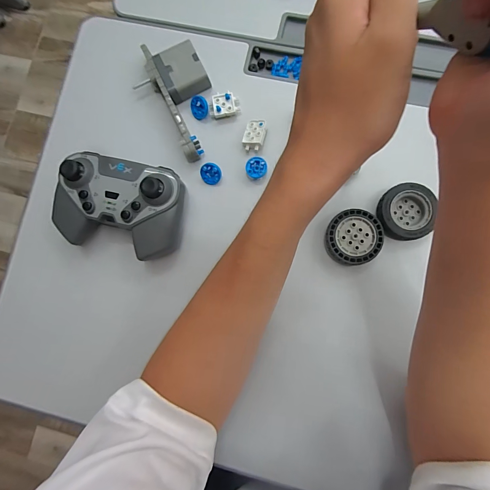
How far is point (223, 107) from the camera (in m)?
0.35
